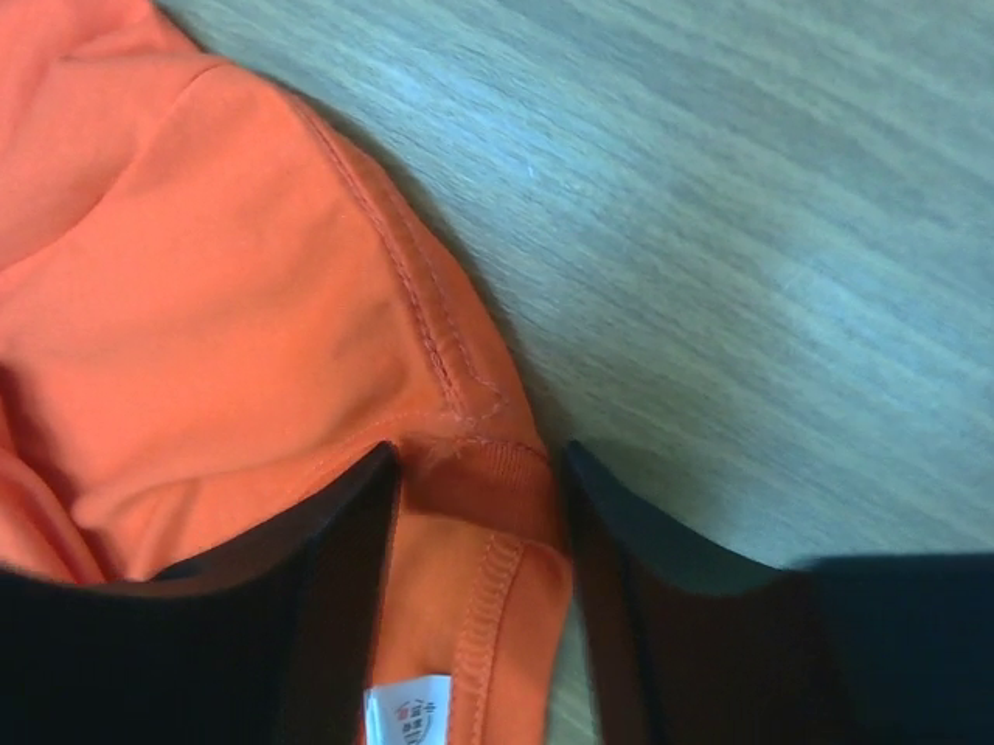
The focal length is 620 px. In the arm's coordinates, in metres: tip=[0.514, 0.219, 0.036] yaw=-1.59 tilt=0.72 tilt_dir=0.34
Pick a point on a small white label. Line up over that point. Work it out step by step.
Small white label: pixel (406, 713)
Going straight down, the gripper lands at: (478, 456)
Gap right in the picture: about -0.019 m
Gap up in the picture: about -0.072 m
Picture right, in the arm's axes = (cos(yaw), sin(yaw)) = (cos(-1.59), sin(-1.59)) = (-0.019, -1.000)
Picture up, in the arm's axes = (-sin(yaw), cos(yaw)) = (1.000, -0.019)
Move = gap right * picture right + gap up * picture up = -0.019 * (-0.019, -1.000) + (-0.072) * (1.000, -0.019) = (-0.072, 0.020) m
Goal = tip + move = (0.514, 0.219) + (-0.072, 0.020) = (0.442, 0.239) m
Length of the move = sqrt((-0.072)^2 + 0.020^2) = 0.075 m
Lined up before the move (within 0.02 m)? 0.075 >= 0.02, so no
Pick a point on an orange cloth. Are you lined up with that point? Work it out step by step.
Orange cloth: pixel (233, 311)
Going straight down, the gripper lands at: (478, 456)
Gap right in the picture: about -0.065 m
Gap up in the picture: about 0.035 m
Picture right, in the arm's axes = (cos(yaw), sin(yaw)) = (cos(-1.59), sin(-1.59)) = (-0.019, -1.000)
Picture up, in the arm's axes = (-sin(yaw), cos(yaw)) = (1.000, -0.019)
Move = gap right * picture right + gap up * picture up = -0.065 * (-0.019, -1.000) + 0.035 * (1.000, -0.019) = (0.036, 0.064) m
Goal = tip + move = (0.514, 0.219) + (0.036, 0.064) = (0.550, 0.283) m
Length of the move = sqrt(0.036^2 + 0.064^2) = 0.073 m
Lined up (within 0.02 m)? 0.073 >= 0.02, so no
